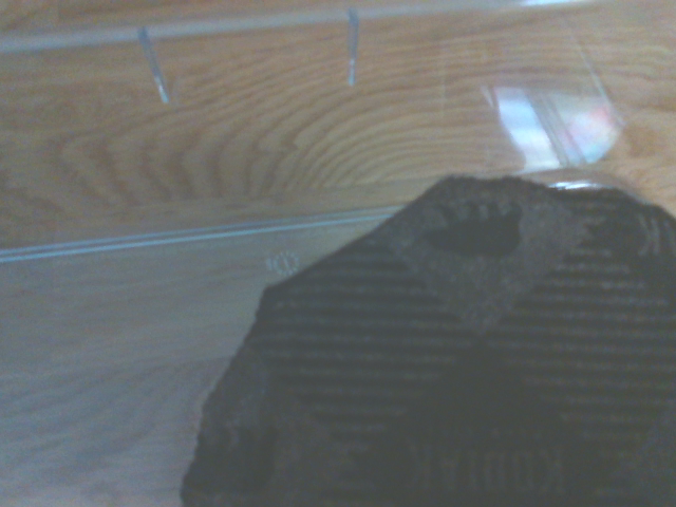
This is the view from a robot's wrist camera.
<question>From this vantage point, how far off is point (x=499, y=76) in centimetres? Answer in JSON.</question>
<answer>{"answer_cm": 21.2}</answer>
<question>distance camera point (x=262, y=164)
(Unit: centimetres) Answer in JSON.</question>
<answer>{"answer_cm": 19.8}</answer>
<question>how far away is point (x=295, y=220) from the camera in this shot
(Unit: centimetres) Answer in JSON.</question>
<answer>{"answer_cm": 19.2}</answer>
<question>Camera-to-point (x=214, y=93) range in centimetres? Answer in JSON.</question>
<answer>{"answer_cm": 20.6}</answer>
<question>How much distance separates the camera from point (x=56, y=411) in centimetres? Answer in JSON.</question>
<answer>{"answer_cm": 17.2}</answer>
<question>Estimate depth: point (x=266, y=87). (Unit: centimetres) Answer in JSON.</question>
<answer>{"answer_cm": 20.8}</answer>
